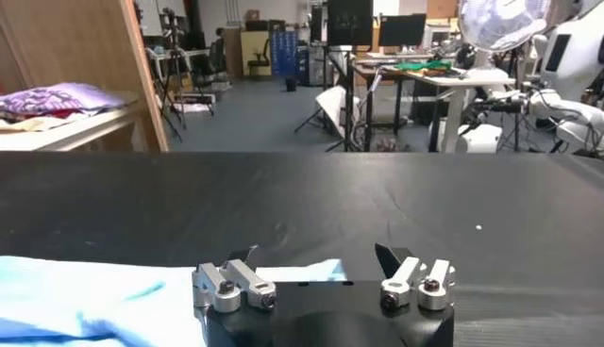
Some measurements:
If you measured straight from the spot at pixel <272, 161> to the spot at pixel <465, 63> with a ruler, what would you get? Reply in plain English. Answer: Roughly 2.29m.
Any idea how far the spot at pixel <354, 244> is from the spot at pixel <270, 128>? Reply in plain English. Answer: Straight line: 3.30m.
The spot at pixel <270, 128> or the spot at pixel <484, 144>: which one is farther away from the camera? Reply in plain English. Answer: the spot at pixel <270, 128>
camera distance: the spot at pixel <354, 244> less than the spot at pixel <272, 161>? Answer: Yep
